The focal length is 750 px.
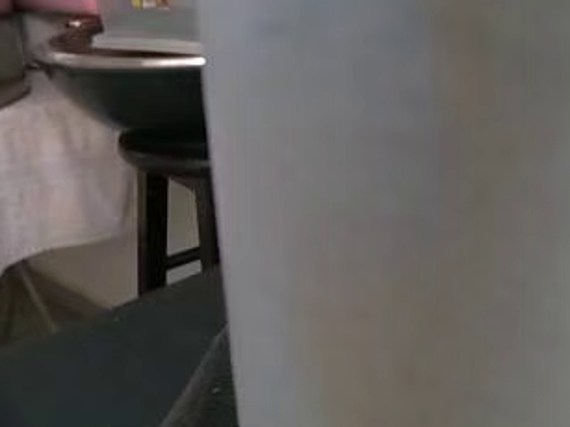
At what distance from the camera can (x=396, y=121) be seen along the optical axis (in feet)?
0.17

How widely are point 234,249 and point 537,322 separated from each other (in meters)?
0.03

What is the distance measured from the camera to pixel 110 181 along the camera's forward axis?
108.9 centimetres

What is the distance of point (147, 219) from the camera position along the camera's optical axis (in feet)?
3.25

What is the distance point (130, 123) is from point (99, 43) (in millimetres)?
101

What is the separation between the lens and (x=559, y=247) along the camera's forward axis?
50 mm

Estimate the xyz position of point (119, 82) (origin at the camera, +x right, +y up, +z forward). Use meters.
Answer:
(-0.170, 0.137, 0.812)

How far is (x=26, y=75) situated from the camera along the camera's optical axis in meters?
1.06

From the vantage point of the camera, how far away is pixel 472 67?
0.05m

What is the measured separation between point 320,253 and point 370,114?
12 mm

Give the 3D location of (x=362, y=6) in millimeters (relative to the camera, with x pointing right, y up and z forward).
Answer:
(5, 14, 50)

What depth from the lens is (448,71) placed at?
4.9cm

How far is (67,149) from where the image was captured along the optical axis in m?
1.04

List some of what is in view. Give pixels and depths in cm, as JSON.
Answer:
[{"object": "white tube", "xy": [526, 218], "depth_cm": 5.0}]
